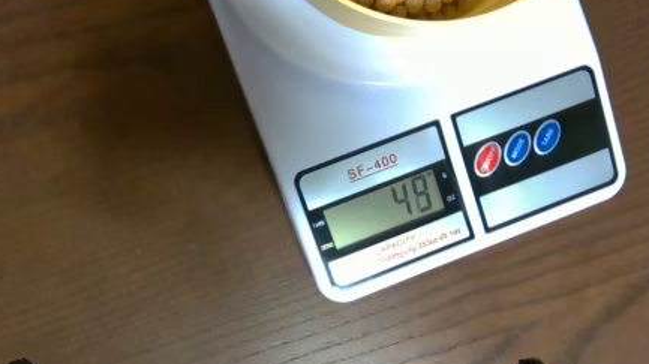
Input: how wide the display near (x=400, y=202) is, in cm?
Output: roughly 1.9 cm
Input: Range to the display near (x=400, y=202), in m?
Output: roughly 0.213 m
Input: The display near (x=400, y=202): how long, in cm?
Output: roughly 5.1 cm
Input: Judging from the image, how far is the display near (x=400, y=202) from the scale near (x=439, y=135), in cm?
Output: roughly 3.3 cm
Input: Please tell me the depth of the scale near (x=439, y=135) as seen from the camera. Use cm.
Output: roughly 21.0 cm
